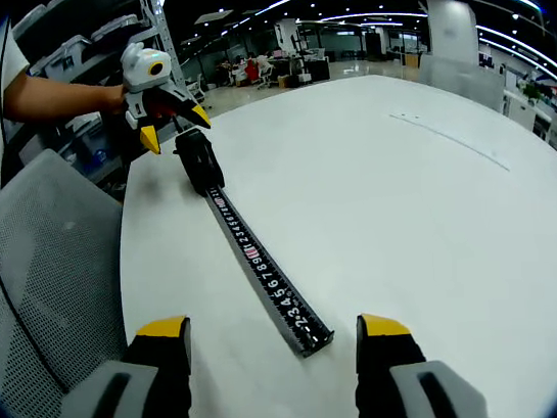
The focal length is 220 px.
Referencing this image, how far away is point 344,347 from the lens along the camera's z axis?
0.12m

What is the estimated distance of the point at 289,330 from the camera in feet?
0.43

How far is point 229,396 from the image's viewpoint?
0.11m

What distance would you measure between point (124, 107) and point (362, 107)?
1.702ft

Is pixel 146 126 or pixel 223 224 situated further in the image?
pixel 146 126

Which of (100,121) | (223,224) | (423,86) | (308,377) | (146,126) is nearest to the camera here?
(308,377)

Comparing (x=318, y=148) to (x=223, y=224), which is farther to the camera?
(x=318, y=148)

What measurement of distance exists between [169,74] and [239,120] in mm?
276

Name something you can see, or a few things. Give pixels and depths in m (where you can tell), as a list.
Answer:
- black tape measure case [200, 159]: 0.271 m
- grey mesh chair [37, 272]
- hook [319, 341]: 0.120 m

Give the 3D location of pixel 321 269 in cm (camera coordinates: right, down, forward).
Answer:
(3.7, 5.2, 17.8)

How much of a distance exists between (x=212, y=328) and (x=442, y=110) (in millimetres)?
692

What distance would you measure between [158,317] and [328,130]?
1.309ft

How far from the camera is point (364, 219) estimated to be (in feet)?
0.69

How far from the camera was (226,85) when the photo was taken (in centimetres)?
535.8

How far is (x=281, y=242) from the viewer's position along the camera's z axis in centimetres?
20.8

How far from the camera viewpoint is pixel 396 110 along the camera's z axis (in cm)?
43.4

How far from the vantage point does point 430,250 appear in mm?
163

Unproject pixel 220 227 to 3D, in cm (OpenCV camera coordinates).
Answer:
(-6.7, 2.1, 24.2)
